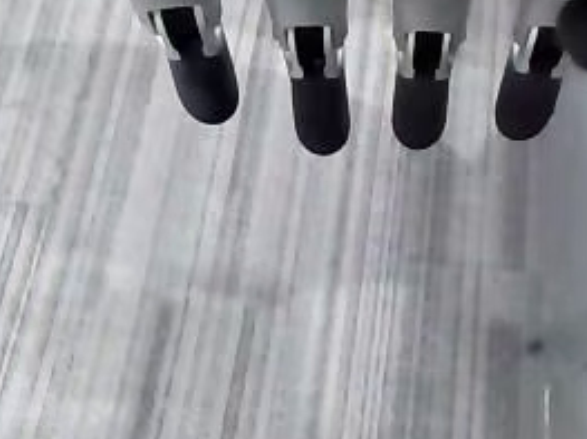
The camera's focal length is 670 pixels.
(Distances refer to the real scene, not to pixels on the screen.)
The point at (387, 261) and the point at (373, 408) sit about twelve centimetres from each other.
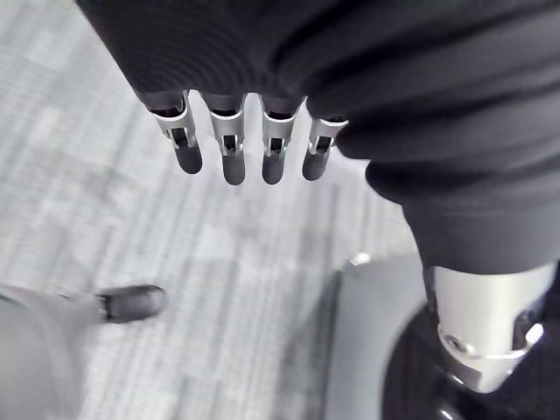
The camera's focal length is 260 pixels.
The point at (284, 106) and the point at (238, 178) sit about nine centimetres from each other.
